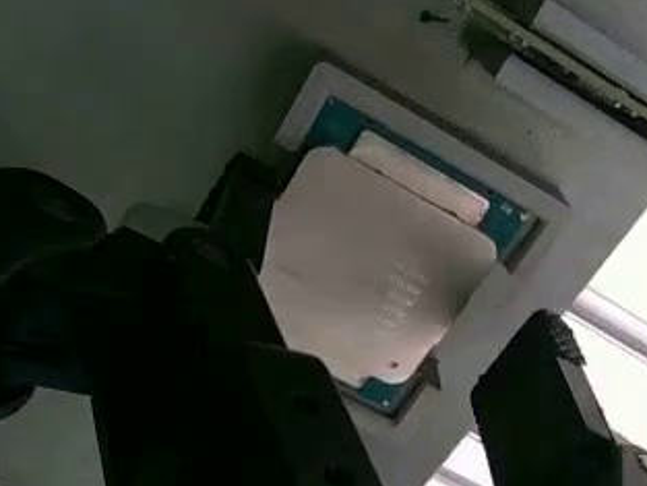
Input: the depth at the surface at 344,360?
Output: around 16.9 centimeters
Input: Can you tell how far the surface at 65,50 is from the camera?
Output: around 16.1 centimeters
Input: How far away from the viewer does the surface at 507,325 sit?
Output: around 18.0 centimeters
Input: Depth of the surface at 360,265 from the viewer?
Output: around 16.0 centimeters
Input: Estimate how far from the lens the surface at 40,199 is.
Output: around 10.8 centimeters
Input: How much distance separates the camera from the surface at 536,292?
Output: around 17.7 centimeters
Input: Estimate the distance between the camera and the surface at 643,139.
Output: around 14.0 centimeters
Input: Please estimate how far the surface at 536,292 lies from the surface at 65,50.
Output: around 10.8 centimeters
